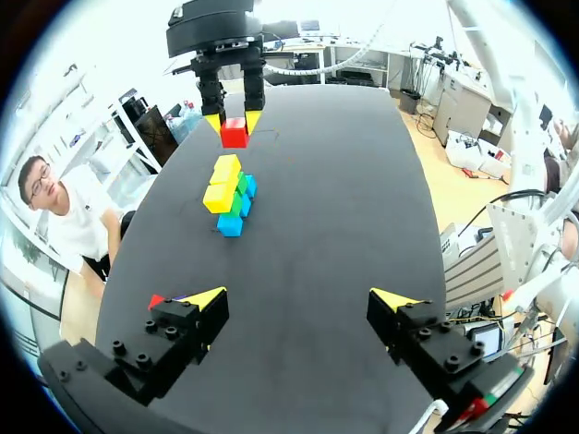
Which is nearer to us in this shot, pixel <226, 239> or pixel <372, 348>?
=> pixel <372, 348>
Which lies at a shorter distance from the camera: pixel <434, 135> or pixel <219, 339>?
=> pixel <219, 339>
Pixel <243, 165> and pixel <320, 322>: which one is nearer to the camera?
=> pixel <320, 322>
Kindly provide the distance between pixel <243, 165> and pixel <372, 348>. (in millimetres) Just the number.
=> 416
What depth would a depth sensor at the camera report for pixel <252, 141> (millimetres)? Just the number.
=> 462
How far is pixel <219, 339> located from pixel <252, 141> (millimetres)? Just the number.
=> 435
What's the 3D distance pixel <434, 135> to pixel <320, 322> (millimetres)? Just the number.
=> 2244
